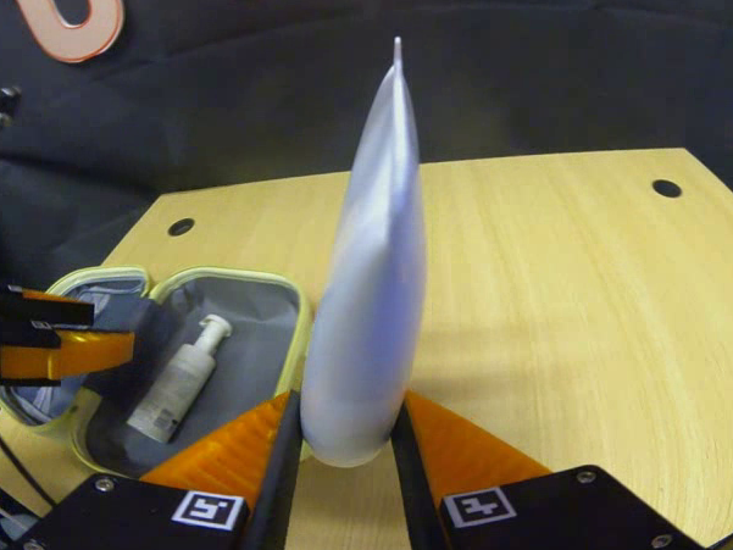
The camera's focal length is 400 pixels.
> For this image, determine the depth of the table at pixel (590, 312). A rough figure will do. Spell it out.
fifteen inches
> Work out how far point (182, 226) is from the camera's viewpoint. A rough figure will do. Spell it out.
twenty-six inches
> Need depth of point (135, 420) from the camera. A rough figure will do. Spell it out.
thirteen inches
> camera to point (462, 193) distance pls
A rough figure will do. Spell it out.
twenty-three inches
